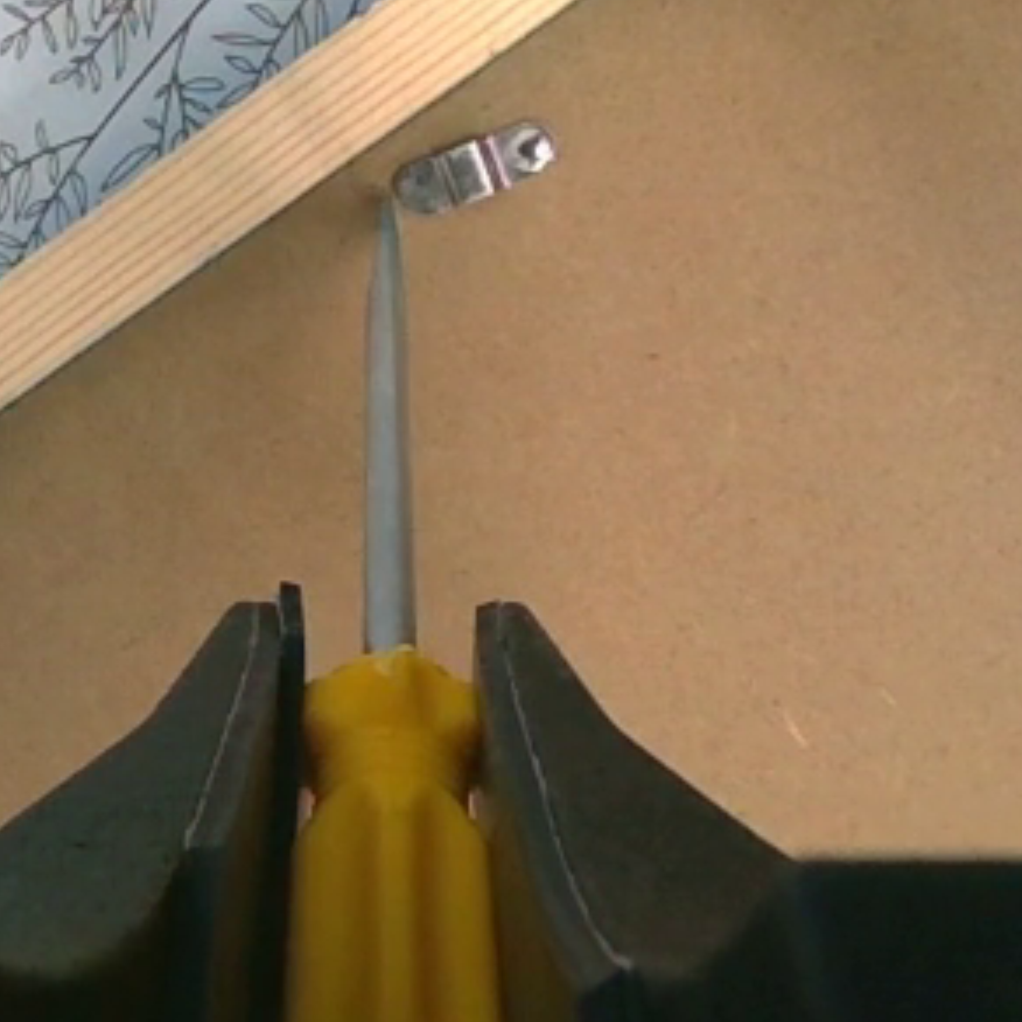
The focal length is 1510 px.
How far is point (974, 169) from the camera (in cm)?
20.4
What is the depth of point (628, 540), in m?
0.22
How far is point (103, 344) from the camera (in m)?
0.22
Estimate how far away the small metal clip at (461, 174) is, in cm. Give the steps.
Physical size ≈ 2.3 cm
Edges: (399, 198), (553, 141)
Apparent size = √((553 - 399)² + (198 - 141)²) = 164 px
Distance from the camera = focal length × physical size / apparent size = 1510 × 2.3 / 164 = 21.2 cm
